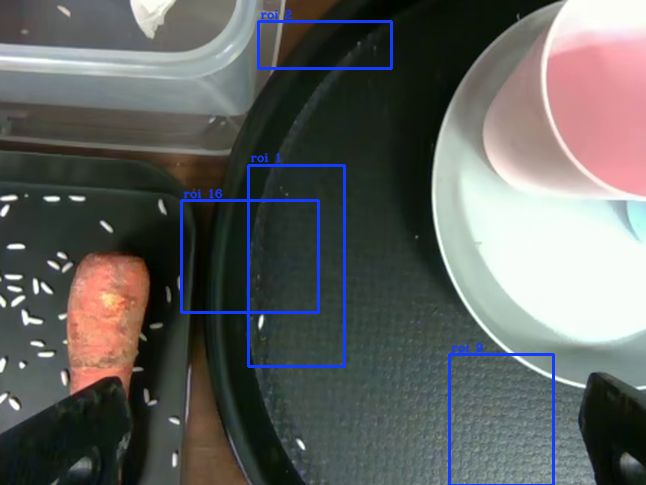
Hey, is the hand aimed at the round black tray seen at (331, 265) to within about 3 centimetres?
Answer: no
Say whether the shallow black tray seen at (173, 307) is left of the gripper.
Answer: yes
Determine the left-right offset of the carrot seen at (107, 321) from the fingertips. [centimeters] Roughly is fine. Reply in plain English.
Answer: 10 centimetres to the left, roughly.
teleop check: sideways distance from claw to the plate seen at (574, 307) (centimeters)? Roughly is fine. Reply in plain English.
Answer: Around 11 centimetres to the right.
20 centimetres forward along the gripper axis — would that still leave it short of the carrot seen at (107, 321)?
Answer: no
